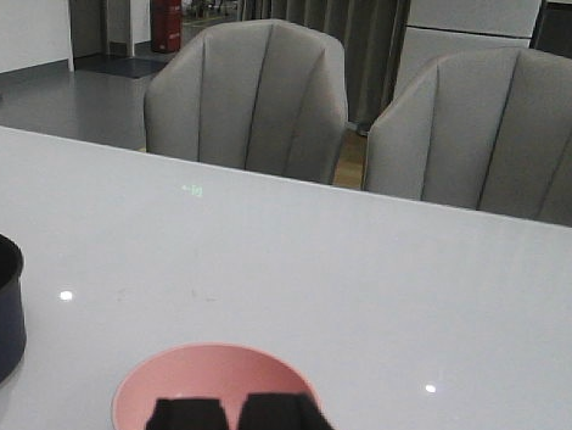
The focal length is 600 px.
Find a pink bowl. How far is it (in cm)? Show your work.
Location: (211, 373)
Edge pixels: (112, 408), (302, 376)
Span in pixels = √((302 − 112)² + (408 − 376)²) = 193 px
True span ≈ 13.2 cm
Depth = focal length × true span ÷ span in pixels = 600 × 13.2 ÷ 193 = 41.0 cm
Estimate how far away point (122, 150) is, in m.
1.014
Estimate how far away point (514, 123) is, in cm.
116.9
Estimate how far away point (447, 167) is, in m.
1.214
